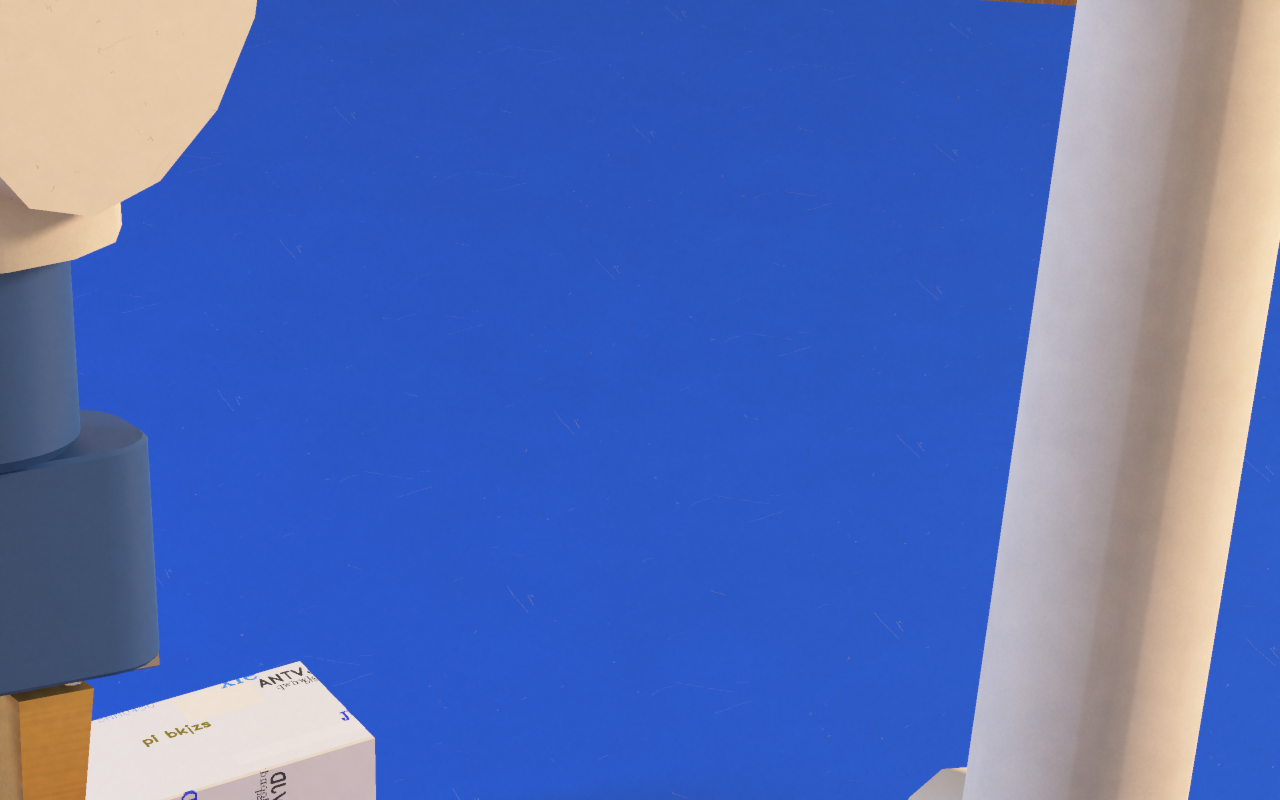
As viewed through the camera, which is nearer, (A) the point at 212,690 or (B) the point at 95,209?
(B) the point at 95,209

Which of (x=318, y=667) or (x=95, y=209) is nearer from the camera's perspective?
(x=95, y=209)

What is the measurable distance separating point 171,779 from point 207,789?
15mm

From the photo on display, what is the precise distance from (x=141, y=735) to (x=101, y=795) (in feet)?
0.145

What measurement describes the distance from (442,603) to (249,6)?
1.005 metres

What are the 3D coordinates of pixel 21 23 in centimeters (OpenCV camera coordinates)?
(-13.0, -7.9, 93.0)

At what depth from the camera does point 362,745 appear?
1.743 m

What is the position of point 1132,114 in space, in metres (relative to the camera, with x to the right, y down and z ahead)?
(0.159, -0.092, 1.431)

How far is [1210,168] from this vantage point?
1.432 meters

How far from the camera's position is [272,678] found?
70.13 inches

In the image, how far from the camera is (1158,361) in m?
1.455

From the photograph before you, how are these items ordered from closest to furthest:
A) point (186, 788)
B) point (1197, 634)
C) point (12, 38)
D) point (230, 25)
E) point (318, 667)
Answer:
point (12, 38) → point (230, 25) → point (1197, 634) → point (186, 788) → point (318, 667)

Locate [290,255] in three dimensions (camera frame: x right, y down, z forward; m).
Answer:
(-0.181, -0.075, 2.288)

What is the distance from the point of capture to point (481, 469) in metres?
2.093

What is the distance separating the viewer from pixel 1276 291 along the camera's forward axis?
7.441 ft

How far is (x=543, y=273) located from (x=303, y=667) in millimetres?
522

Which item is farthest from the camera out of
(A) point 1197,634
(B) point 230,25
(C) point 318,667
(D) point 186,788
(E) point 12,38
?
(C) point 318,667

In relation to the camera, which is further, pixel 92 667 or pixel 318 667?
pixel 318 667

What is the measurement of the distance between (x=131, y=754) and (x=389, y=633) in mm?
249

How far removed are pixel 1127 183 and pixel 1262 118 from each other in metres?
0.048

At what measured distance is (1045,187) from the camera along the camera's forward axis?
237.2 cm

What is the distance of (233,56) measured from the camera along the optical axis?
39.21 inches

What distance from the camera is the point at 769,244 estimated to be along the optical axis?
2307mm
